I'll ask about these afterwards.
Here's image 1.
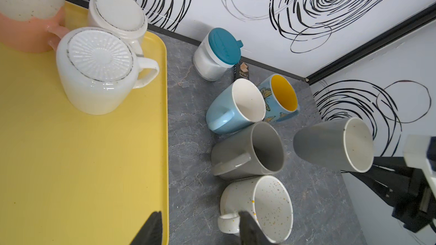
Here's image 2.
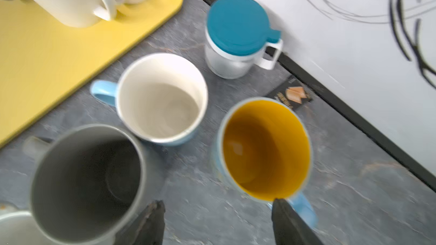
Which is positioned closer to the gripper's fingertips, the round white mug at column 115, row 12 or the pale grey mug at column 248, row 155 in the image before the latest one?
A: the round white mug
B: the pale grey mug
B: the pale grey mug
